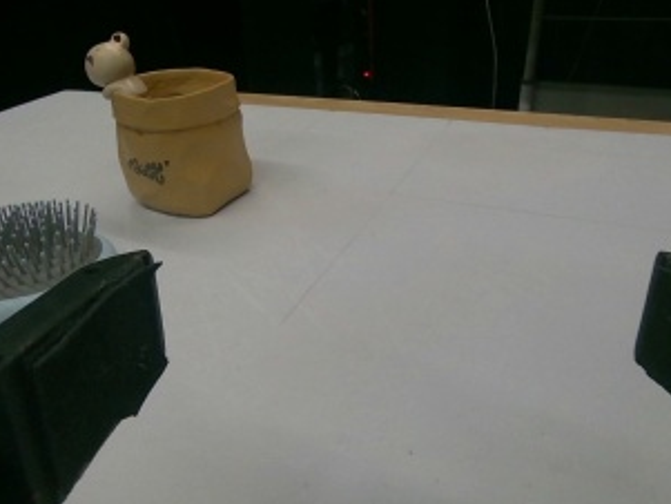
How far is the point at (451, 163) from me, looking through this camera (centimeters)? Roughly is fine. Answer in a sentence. The camera sees the point at (451, 163) at a depth of 36 cm.
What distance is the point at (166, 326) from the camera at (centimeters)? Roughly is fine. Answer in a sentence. Relative to the camera, the point at (166, 326) sits at a depth of 23 cm.
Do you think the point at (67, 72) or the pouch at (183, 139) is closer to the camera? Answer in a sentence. Comparing how far the point at (67, 72) and the pouch at (183, 139) are from the camera, the nearer is the pouch at (183, 139).
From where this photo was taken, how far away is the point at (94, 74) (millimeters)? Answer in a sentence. The z-distance from the camera to the point at (94, 74) is 286 mm.
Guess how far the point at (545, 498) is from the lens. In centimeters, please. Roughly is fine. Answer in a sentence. Along the camera's viewing axis, the point at (545, 498) is 15 cm out.
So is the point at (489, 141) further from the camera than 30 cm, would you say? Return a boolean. true
